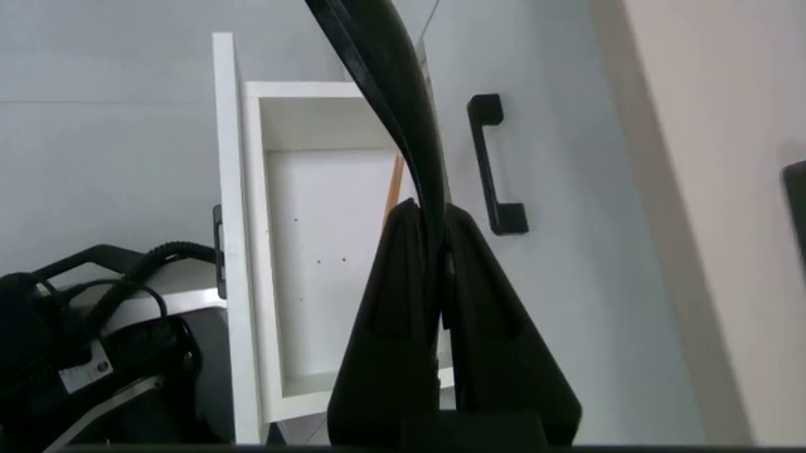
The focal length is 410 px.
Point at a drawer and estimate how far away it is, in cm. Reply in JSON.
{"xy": [306, 145], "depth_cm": 53.6}
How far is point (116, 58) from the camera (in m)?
0.878
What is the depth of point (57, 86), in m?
0.843
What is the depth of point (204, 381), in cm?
57.7
